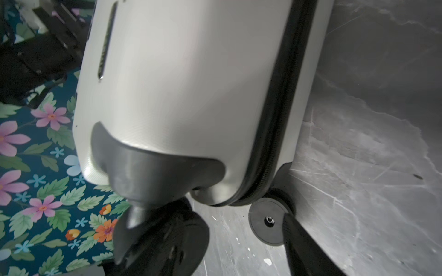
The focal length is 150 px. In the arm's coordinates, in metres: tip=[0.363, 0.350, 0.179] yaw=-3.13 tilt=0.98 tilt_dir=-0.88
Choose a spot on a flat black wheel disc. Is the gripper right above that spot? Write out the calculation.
Flat black wheel disc: at (265, 222)
Spot straight below the gripper: (310, 195)
Offset right in the image ≈ -0.049 m
Offset up in the image ≈ -0.033 m
Image right, in the arm's axes = (cos(yaw), sin(yaw)) = (cos(-3.13), sin(-3.13)) = (-1.000, -0.012)
Image up, in the arm's axes = (-sin(yaw), cos(yaw)) = (0.012, -1.000)
Move = offset right × image right + offset up × image up = -0.049 × (-1.000, -0.012) + (-0.033) × (0.012, -1.000) = (0.049, 0.034) m
Goal = tip + move = (0.363, 0.350) + (0.049, 0.034) = (0.412, 0.384) m
Distance to move = √(0.049² + 0.034²) = 0.060 m
Lined up (within 0.02 m)? 0.060 ≥ 0.02, so no
